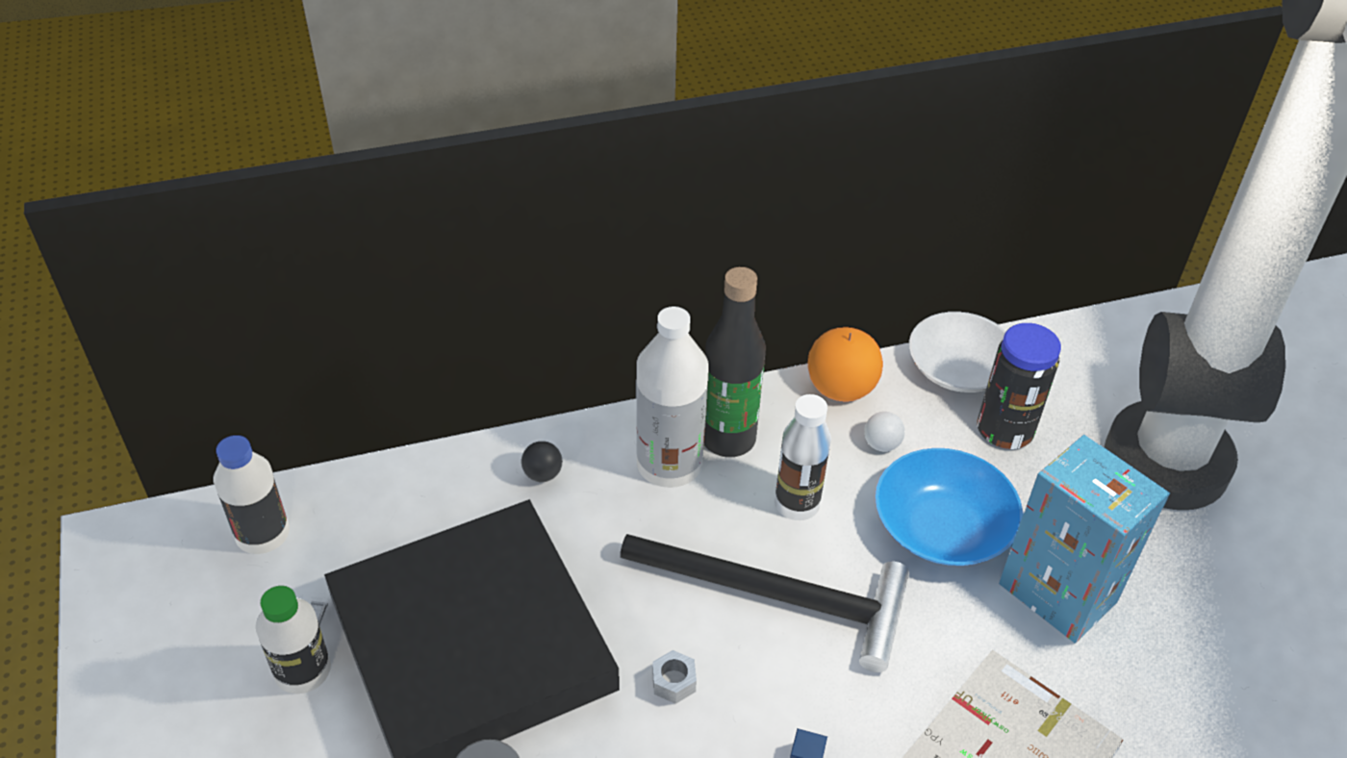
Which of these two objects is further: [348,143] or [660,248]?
[348,143]

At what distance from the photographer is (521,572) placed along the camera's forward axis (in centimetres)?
125.1

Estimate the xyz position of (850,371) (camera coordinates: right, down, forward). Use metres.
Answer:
(0.188, -0.008, 1.409)

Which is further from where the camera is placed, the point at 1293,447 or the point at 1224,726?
the point at 1293,447

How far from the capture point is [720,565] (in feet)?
4.199

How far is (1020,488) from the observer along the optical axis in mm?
1385

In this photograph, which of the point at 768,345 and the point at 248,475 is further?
the point at 768,345

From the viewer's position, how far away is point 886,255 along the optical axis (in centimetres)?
193.2

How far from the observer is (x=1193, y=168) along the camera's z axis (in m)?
1.990

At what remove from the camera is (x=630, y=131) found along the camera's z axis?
1636 millimetres

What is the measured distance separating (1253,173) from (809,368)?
493 mm

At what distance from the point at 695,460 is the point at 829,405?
18.7 cm

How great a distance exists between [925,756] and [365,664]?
502 millimetres

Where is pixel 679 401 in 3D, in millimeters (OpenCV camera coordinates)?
(6, 22, 1279)

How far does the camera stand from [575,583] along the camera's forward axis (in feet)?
4.240

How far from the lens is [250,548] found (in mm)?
1302

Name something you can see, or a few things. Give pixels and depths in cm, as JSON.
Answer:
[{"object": "bottle", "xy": [734, 369], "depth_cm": 130.6}, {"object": "jar", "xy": [1019, 385], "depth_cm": 134.3}]

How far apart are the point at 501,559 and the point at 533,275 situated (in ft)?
1.931
